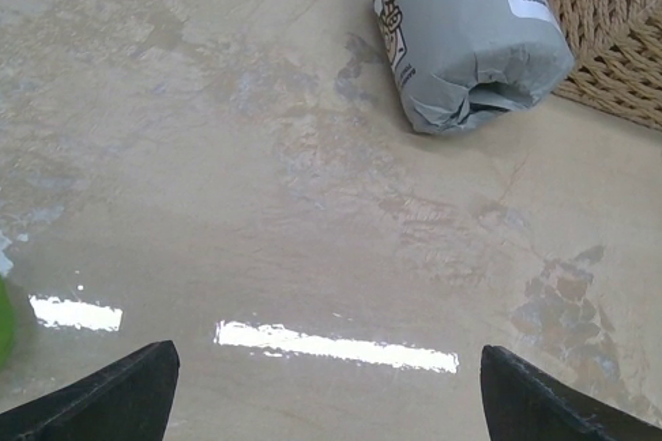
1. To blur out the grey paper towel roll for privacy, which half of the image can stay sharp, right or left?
left
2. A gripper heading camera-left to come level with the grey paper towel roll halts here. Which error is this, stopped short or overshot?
overshot
